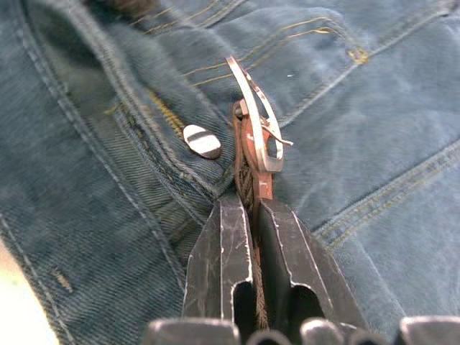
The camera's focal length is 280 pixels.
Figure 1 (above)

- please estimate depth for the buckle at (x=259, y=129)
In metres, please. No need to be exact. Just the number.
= 0.10
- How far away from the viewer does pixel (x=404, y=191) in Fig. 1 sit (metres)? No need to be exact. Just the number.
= 0.16
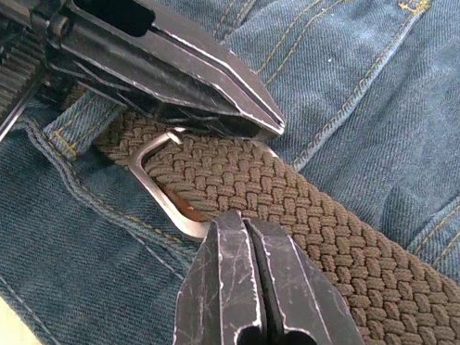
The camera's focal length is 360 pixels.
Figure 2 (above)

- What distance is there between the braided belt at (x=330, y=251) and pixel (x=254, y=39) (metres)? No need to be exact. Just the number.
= 0.10
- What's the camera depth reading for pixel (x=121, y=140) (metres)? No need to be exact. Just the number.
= 0.13
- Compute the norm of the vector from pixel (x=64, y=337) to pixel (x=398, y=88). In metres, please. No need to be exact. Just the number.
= 0.16
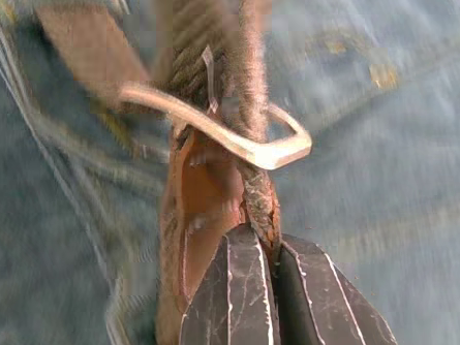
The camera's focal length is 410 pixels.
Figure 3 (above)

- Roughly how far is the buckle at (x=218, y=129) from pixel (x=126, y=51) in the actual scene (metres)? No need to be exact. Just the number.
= 0.07
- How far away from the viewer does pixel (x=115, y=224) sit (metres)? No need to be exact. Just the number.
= 0.14
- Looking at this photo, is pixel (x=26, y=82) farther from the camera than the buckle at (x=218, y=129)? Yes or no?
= yes
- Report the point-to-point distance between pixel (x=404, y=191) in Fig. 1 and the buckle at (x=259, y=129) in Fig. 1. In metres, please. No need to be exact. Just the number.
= 0.11
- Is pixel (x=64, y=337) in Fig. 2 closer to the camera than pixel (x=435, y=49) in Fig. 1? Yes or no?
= yes
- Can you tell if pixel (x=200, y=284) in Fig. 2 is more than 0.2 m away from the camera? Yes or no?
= no
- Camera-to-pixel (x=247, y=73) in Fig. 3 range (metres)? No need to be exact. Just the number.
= 0.10
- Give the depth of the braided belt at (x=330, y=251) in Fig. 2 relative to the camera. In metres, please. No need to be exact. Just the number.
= 0.10
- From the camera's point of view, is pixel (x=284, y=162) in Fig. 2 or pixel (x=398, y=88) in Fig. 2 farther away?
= pixel (x=398, y=88) in Fig. 2
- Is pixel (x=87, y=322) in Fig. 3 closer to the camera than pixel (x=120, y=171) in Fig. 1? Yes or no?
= no
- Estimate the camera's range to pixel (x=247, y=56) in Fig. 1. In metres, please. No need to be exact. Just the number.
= 0.14
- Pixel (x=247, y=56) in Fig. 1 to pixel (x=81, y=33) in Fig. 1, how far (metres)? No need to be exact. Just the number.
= 0.07
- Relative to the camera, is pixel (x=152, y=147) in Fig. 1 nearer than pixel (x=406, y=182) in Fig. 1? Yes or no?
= yes
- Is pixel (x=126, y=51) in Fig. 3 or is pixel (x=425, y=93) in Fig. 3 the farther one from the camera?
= pixel (x=425, y=93) in Fig. 3
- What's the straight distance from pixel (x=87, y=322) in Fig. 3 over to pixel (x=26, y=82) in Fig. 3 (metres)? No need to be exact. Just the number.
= 0.09
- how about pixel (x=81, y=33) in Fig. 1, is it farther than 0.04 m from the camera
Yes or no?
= yes
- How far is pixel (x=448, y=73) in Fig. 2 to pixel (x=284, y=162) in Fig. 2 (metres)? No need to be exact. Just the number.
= 0.09
